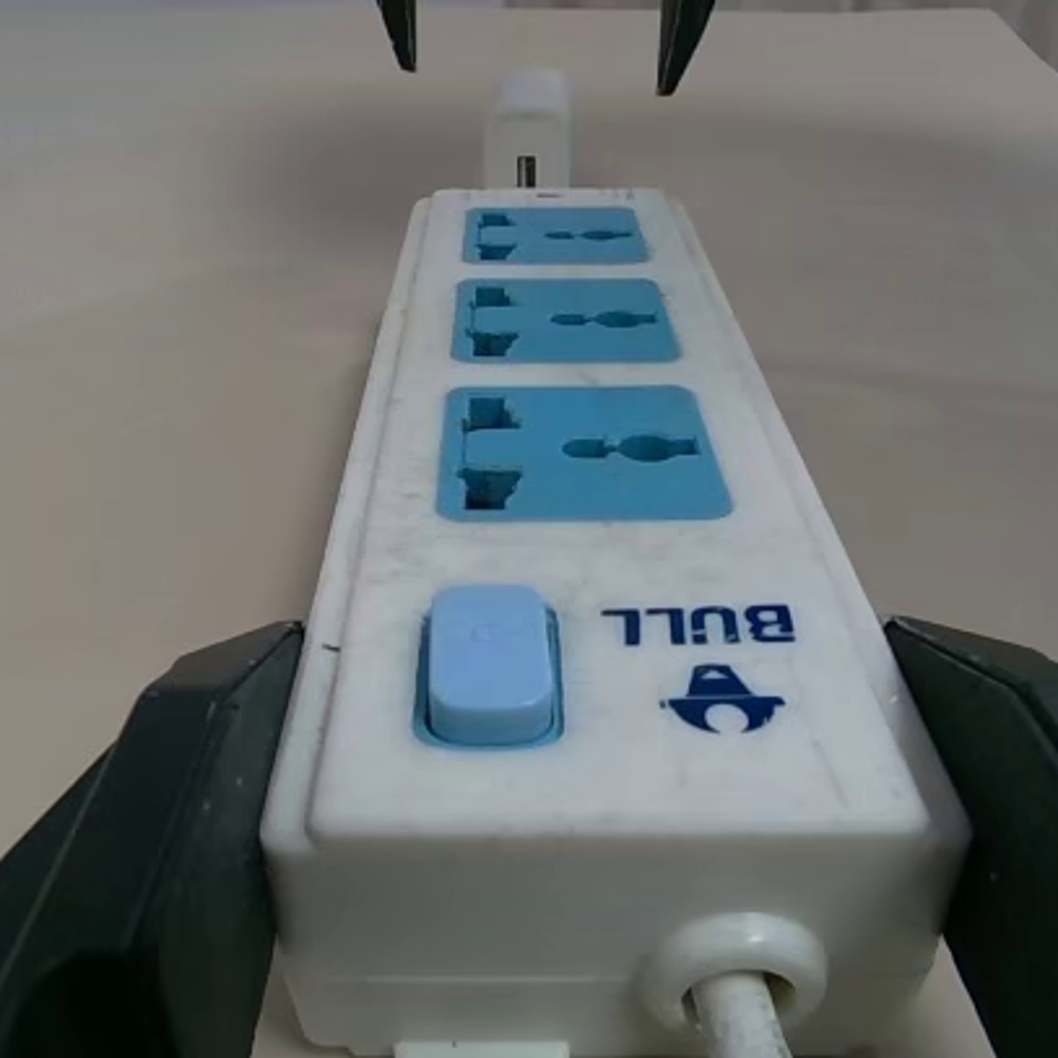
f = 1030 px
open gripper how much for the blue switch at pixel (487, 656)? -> roughly 1.1 centimeters
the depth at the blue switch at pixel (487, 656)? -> roughly 8.8 centimeters
